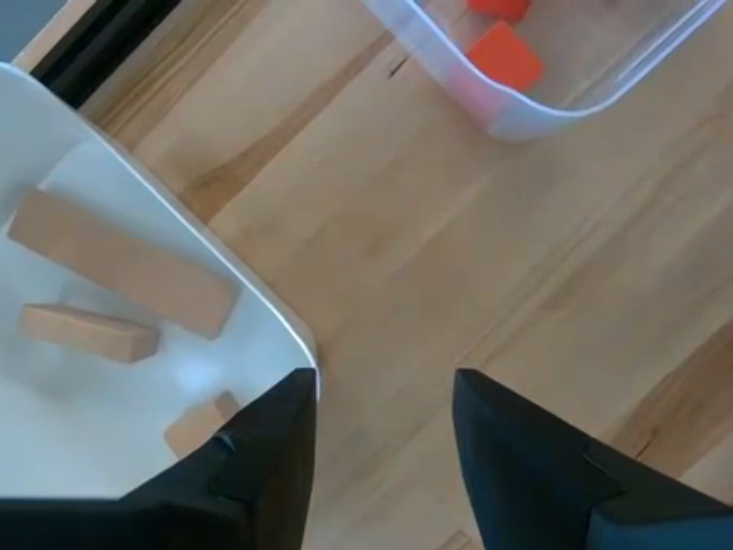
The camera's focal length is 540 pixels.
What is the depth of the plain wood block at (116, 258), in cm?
28.8
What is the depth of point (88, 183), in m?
0.290
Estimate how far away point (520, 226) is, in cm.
27.7
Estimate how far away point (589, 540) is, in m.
0.062
